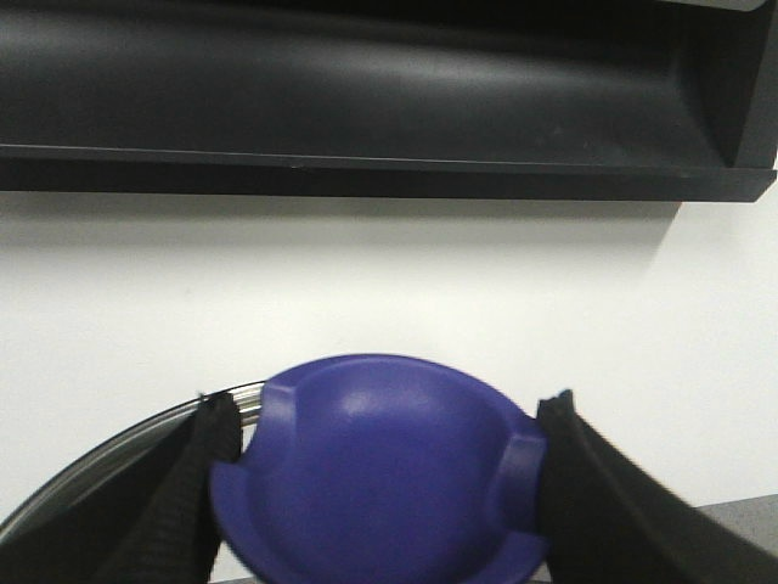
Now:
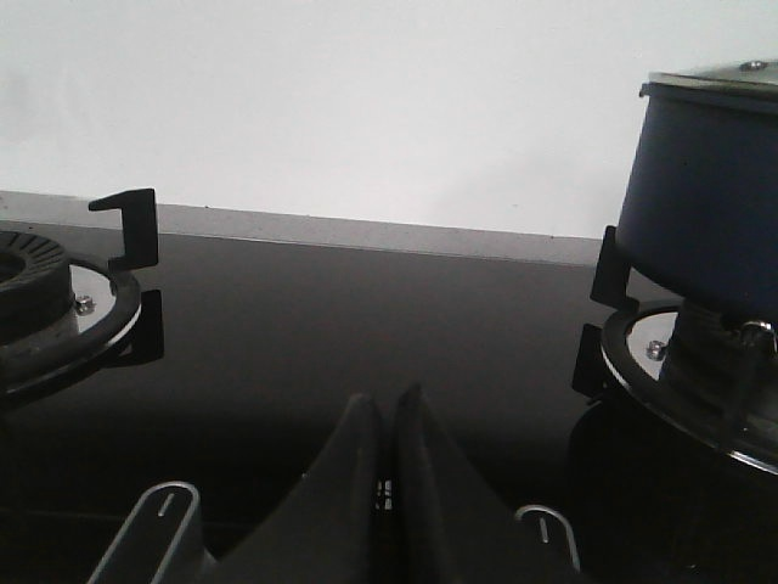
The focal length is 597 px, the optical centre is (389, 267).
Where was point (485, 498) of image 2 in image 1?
on the gripper
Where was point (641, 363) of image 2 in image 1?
out of view
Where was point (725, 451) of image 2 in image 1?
out of view
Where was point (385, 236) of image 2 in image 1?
out of view
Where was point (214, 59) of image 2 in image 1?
out of view
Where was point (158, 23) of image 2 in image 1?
out of view
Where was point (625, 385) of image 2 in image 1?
out of view
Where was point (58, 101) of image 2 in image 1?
out of view
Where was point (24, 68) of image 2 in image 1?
out of view
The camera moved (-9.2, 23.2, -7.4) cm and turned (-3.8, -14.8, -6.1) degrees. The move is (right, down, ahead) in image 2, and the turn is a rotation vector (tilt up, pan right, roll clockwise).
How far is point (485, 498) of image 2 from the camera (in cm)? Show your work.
Same point in image 1: it moves with the camera, so can't triangulate
Depth by eye ≈ 8.0 cm
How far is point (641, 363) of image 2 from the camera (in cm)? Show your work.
Same point in image 1: out of view, so can't triangulate
Depth by eye ≈ 31.4 cm
